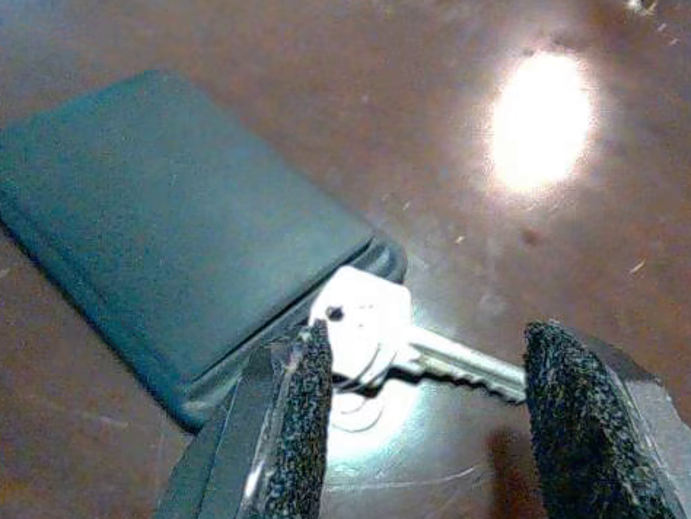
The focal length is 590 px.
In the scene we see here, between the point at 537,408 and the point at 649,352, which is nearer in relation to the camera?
the point at 537,408

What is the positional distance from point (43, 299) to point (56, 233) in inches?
0.63

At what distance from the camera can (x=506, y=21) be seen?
0.728 feet

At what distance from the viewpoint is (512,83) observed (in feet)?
0.645

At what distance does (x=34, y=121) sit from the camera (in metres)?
0.164

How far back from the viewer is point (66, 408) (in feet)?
0.382

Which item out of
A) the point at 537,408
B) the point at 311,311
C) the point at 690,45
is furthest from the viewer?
the point at 690,45

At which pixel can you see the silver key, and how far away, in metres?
(385, 340), 0.128 metres

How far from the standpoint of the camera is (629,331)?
0.136m

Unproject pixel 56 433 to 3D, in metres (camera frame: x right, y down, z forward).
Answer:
(-0.054, 0.033, 0.113)

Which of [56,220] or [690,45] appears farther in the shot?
[690,45]

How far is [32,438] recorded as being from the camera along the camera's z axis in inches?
4.44

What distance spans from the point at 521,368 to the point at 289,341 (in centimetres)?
5.6

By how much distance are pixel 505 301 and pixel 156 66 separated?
0.421 ft

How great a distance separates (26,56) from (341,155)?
102mm

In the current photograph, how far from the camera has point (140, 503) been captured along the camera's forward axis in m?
0.106

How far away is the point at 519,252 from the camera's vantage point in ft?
0.490

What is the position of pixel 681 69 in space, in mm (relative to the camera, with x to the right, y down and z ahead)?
(122, -69, 210)
